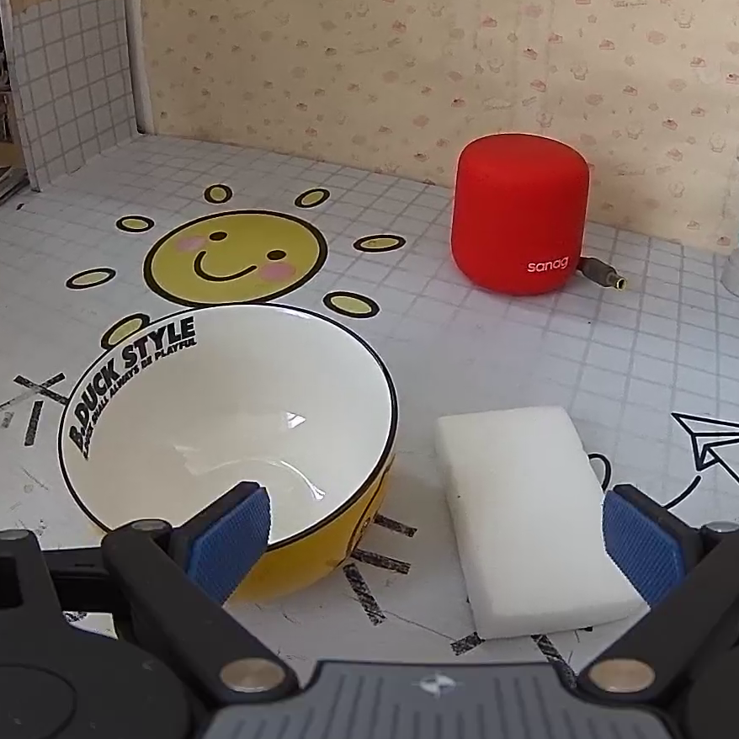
Q: Which would a lidar pulse from the camera bounce back from sooner: the white sponge block at 536,518 or the red cylindrical speaker?
A: the red cylindrical speaker B: the white sponge block
A: B: the white sponge block
Q: With equal real widths, which would appear wider in the image: the white sponge block at 536,518 or the red cylindrical speaker?
A: the white sponge block B: the red cylindrical speaker
A: A: the white sponge block
Q: Suppose the image is cut down the middle and the two halves trade places. Would the white sponge block at 536,518 then sit in the left-hand half?
A: no B: yes
A: B: yes
Q: Where would you grab the red cylindrical speaker, its left or right side, to pull it out toward the nearest side edge of the image?
A: right B: left
A: A: right
Q: Is the red cylindrical speaker closest to the left or right edge of the photo?
A: left B: right
A: B: right
